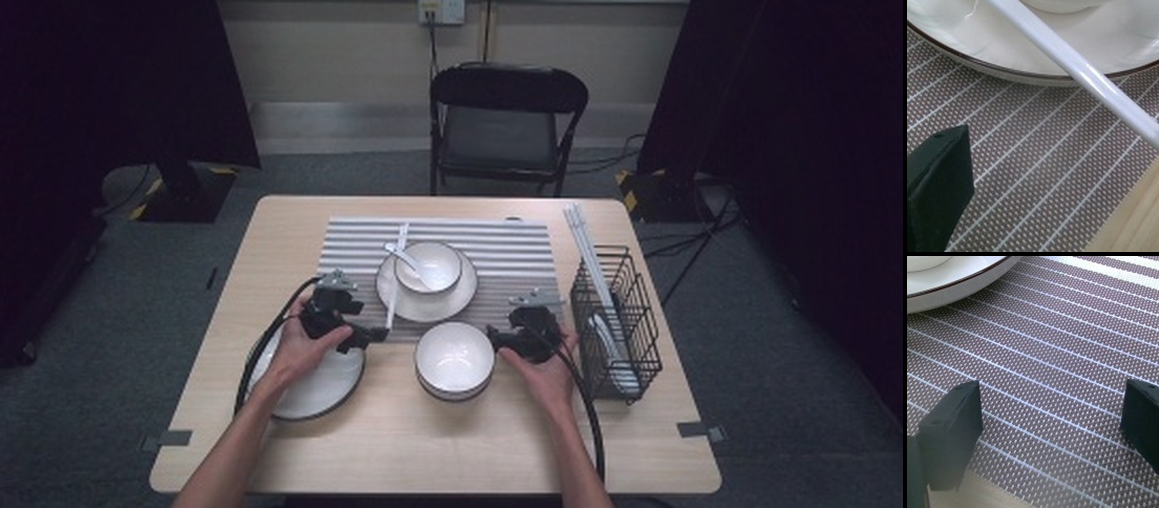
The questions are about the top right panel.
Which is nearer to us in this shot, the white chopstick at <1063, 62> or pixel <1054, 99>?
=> Of the white chopstick at <1063, 62> and pixel <1054, 99>, nearest the camera position is the white chopstick at <1063, 62>.
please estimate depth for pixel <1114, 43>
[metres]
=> The estimated depth of pixel <1114, 43> from the camera is 0.159 metres.
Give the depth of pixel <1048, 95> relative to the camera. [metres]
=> From the lens, pixel <1048, 95> is about 0.150 metres away.
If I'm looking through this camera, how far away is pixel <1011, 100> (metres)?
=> The picture puts pixel <1011, 100> at a depth of 0.147 metres.
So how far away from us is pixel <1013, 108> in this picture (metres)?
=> Measured from the camera, pixel <1013, 108> is 0.145 metres away.
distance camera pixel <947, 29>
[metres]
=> The picture puts pixel <947, 29> at a depth of 0.149 metres.
